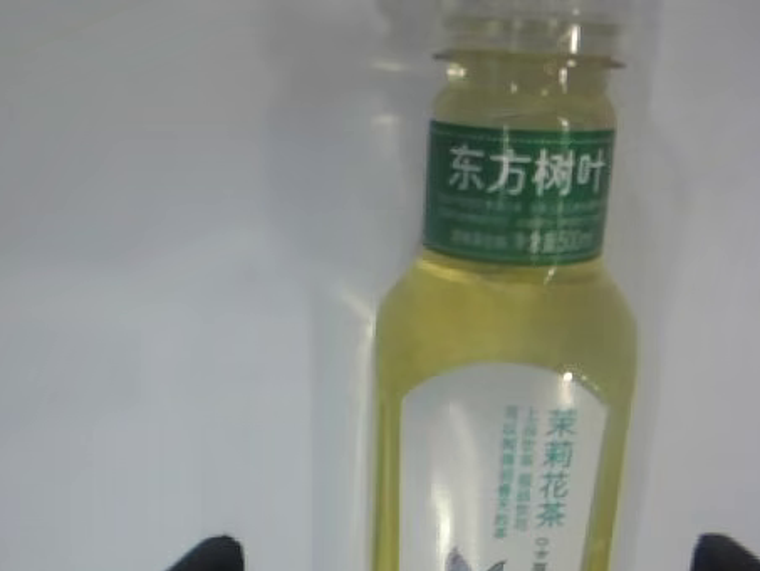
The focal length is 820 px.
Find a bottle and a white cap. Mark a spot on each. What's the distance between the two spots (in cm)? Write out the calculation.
Bottle: pixel (507, 331), depth ≈ 16.7 cm
White cap: pixel (589, 32), depth ≈ 20.2 cm
Offset in the image plane ≈ 7.8 cm
Depth offset = 20.2 - 16.7 = 3.5 cm
Total distance = sqrt(offset in the image plane^2 + depth offset^2) = sqrt(7.8^2 + 3.5^2) = 8.5 cm
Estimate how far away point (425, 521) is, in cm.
18.1
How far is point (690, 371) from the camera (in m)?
0.233
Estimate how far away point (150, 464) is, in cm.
24.4
